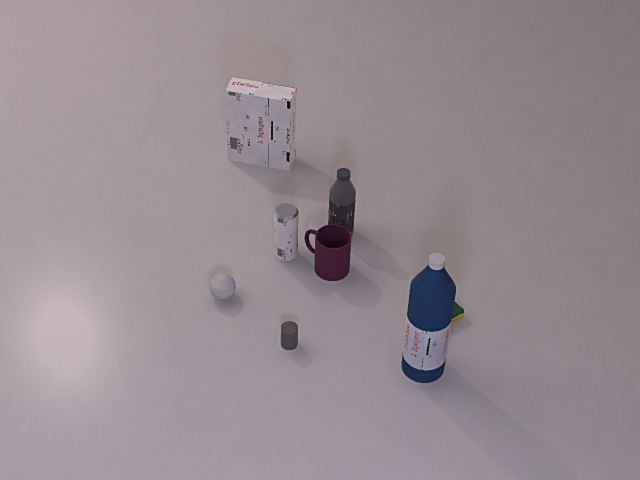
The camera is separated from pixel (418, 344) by 2.3 meters.
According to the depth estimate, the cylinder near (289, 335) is 2.4 meters from the camera.
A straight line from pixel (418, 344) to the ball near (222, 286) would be 0.5 meters long.
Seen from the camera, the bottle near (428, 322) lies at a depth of 2.3 meters.
